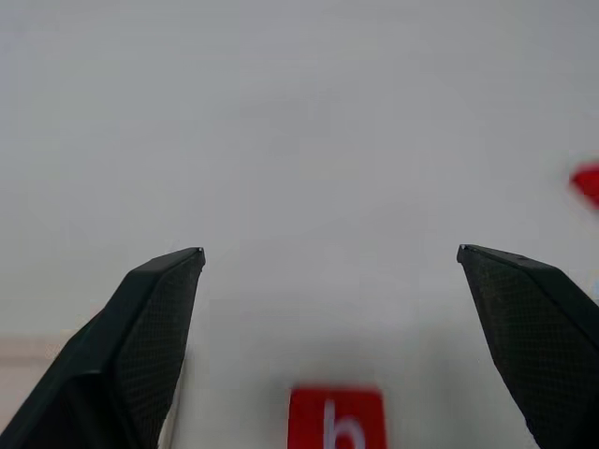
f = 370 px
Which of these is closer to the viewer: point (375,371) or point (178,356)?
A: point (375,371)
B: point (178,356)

B

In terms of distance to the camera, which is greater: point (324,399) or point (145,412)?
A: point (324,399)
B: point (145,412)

A

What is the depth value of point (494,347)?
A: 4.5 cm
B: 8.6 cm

B

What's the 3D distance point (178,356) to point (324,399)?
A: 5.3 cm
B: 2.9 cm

A

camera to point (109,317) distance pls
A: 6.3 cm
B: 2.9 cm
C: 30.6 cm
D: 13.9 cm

A

